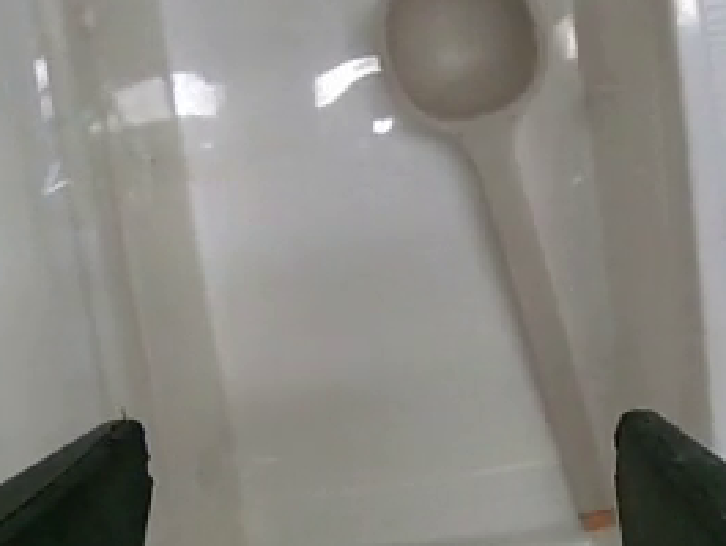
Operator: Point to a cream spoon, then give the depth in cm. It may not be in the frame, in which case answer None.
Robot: column 497, row 182, 32 cm
